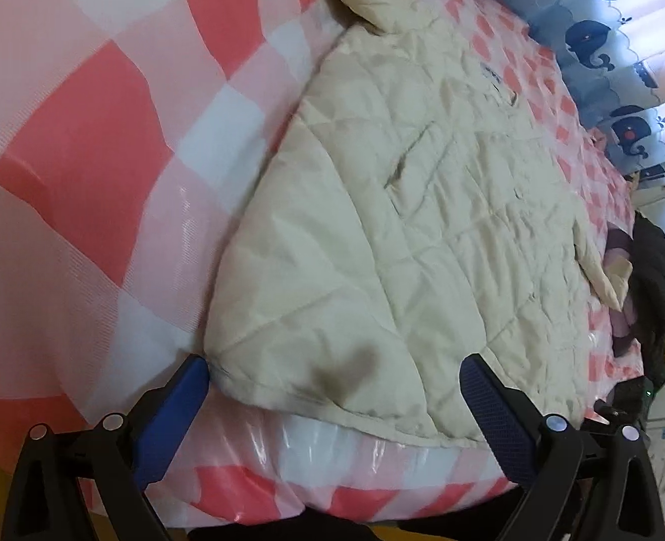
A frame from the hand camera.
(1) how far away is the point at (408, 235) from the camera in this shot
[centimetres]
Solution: ~20.6 centimeters
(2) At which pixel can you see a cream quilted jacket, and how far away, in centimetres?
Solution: (410, 254), 20.5 centimeters
